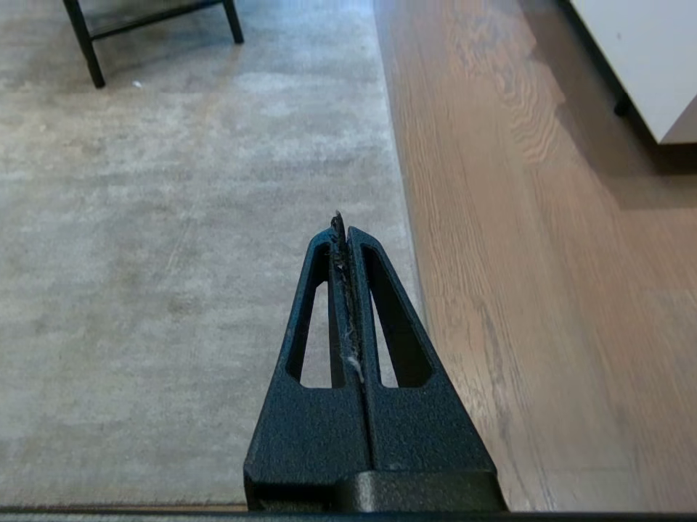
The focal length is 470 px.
How much distance lies between the point at <102, 157> and the point at <136, 80>, point to point? (in cm)
approximately 28.9 cm
In this picture, how far from the camera is the point at <351, 115>? (in cm)
approximately 113.8 cm
Can you tell if the point at <102, 157> is more than 300 cm away from the camera? Return a boolean.
false
Identify the one closer to the camera: the point at <69, 39> or the point at <690, 220>.
the point at <690, 220>
